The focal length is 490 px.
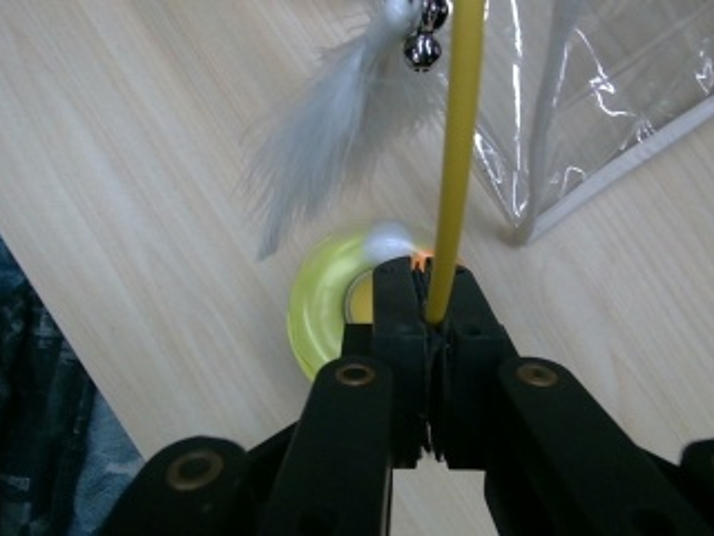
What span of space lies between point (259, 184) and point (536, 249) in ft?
0.544

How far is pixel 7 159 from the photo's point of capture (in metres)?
0.282

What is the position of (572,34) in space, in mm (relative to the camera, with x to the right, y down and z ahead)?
(130, -141, 285)

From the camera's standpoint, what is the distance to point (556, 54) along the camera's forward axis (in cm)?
28.5

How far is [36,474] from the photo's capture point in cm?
27.9

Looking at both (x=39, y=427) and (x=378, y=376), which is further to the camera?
(x=39, y=427)

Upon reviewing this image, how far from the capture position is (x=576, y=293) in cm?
28.1

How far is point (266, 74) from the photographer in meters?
0.285

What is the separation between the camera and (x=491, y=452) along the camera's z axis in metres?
0.076

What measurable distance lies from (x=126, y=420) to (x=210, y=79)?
20.1 cm

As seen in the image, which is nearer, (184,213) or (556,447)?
(556,447)

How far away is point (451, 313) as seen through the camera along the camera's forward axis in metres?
0.087

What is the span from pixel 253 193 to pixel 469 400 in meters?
0.226

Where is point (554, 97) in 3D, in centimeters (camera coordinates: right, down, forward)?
(11.8, -10.2, 28.3)

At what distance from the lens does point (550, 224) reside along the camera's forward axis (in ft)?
0.913

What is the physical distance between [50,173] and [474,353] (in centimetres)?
28.9
